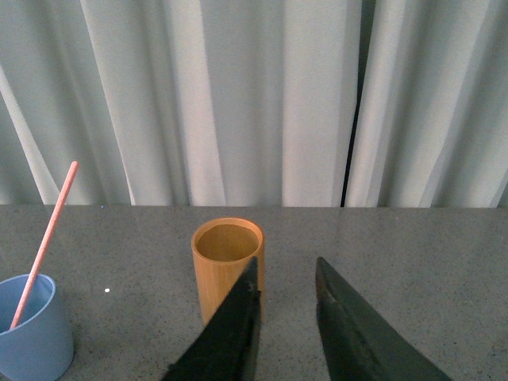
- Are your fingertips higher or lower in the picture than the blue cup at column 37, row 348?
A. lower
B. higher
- B.
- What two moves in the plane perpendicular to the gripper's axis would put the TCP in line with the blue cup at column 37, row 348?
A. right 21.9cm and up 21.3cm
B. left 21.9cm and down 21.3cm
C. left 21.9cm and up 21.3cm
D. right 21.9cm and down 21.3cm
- B.
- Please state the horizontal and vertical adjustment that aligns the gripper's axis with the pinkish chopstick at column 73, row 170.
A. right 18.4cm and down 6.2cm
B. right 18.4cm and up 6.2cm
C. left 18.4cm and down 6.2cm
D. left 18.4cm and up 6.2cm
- C.
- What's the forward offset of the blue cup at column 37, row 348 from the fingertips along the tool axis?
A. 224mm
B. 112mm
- B.
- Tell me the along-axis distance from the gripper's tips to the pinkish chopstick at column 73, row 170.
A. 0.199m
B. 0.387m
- A.
